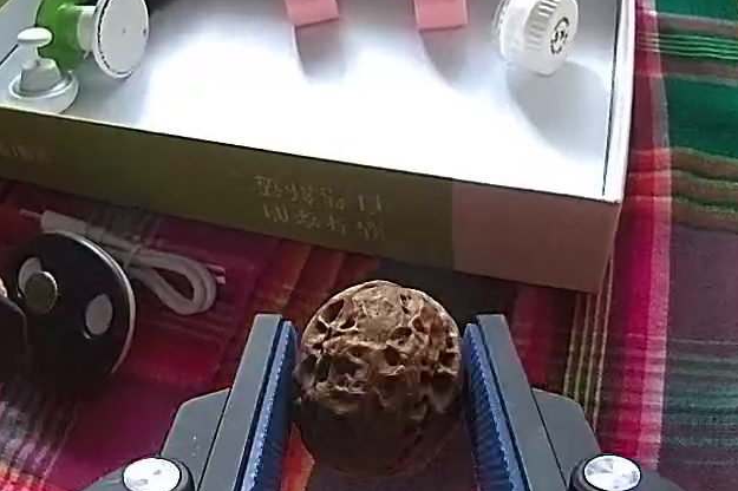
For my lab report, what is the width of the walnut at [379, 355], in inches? 1.0 in.
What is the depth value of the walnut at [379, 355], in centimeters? 10.2 cm.
